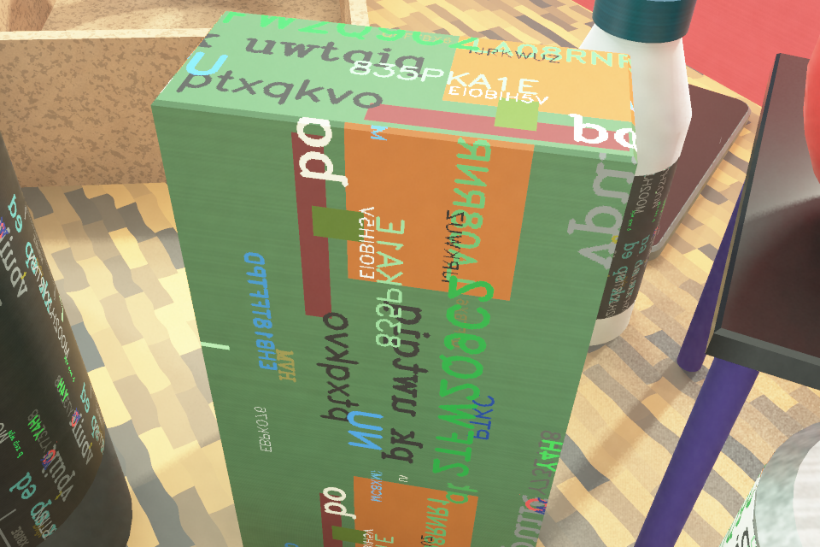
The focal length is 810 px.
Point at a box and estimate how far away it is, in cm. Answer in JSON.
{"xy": [394, 269], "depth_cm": 16.1}
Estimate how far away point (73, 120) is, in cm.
36.5
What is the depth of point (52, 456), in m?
0.201
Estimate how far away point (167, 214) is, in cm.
37.4
